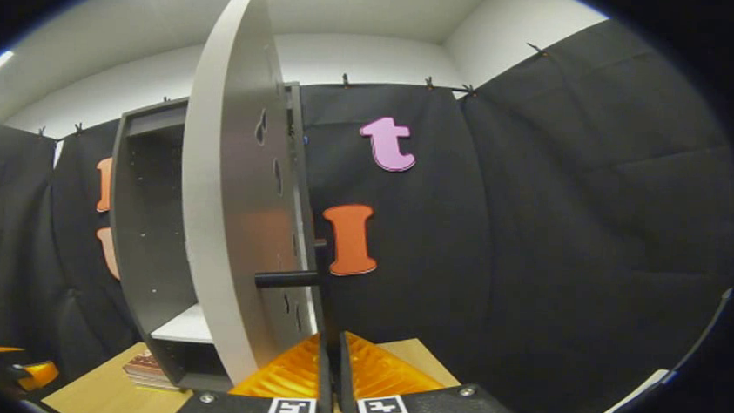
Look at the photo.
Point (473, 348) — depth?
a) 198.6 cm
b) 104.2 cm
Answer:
b
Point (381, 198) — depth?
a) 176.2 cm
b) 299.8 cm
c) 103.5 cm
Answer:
c
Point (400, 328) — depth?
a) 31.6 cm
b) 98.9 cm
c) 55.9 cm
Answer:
b
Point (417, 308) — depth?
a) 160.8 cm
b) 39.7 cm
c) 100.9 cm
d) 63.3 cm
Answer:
c
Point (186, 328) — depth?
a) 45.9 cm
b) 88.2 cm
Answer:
a
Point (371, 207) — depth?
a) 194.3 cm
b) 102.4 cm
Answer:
b
